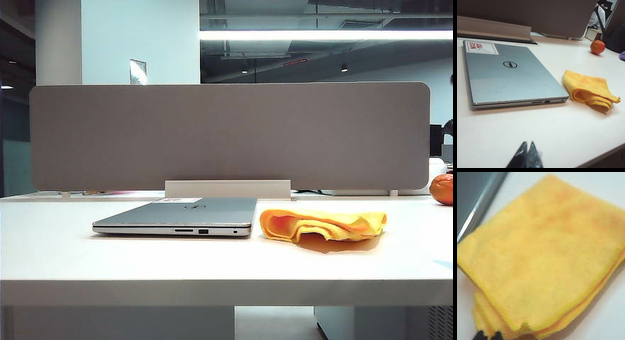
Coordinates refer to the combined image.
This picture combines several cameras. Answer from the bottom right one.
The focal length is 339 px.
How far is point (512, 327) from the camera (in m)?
0.271
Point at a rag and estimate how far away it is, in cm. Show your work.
Location: (551, 252)
Opposite edges: (473, 315), (613, 204)
Apparent span = √((613 − 473)² + (315 − 204)²) = 179 px
True span ≈ 16.6 cm
Distance = focal length × true span ÷ apparent span = 339 × 16.6 ÷ 179 = 31.4 cm
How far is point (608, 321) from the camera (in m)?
0.277
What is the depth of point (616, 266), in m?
0.289
